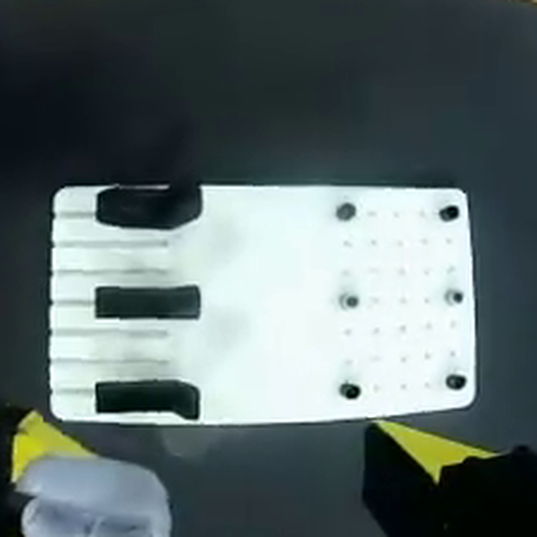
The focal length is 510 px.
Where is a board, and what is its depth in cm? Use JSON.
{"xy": [282, 309], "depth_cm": 32.7}
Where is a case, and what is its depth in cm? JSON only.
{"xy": [94, 516], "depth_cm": 14.5}
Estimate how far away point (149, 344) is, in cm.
32.4
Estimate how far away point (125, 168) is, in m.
0.347
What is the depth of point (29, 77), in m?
0.358
